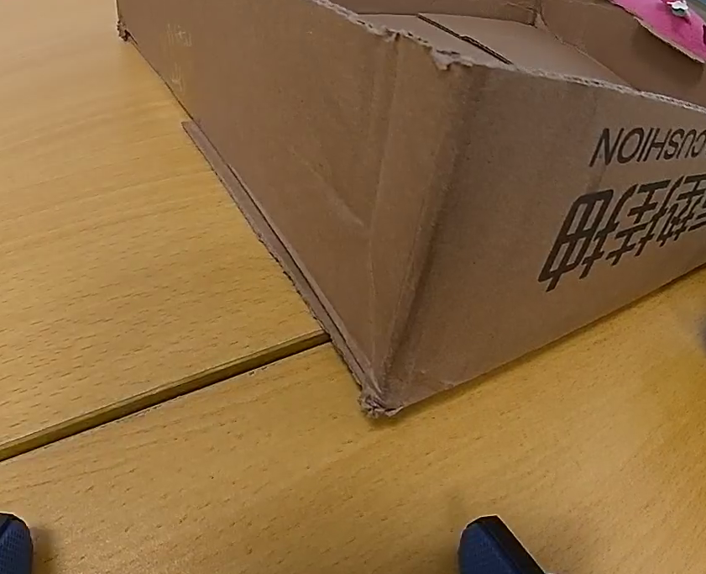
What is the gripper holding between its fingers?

The gripper isn't holding anything.

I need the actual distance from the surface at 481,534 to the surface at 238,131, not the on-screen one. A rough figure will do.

Somewhere around 15 cm.

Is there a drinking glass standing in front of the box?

No, there isn't.

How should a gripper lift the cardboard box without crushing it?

Grip a side wall gently and lift slowly, since cardboard can bend or tear.

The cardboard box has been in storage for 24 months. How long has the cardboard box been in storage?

It has been in storage for 24 months.

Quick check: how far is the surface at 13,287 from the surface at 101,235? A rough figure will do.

Approximately 4 cm.

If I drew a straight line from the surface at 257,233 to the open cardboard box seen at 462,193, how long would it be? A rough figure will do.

Around 10 cm, point to point.

